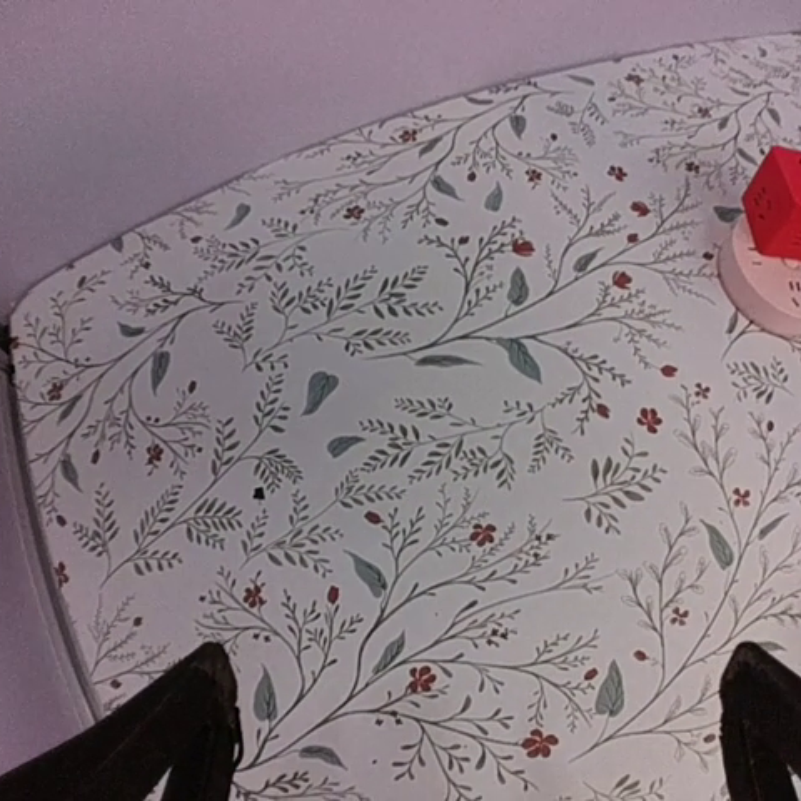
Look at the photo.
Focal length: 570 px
Is the red cube near (800, 201) to the gripper's left or to its right?
right
How far should the end effector advance along its axis to be level with the red cube near (800, 201)? A rough figure will do.
28 cm
Estimate the vertical offset, in the end effector's frame, from the end-effector axis to the red cube near (800, 201). A rough figure will do.
7 cm up
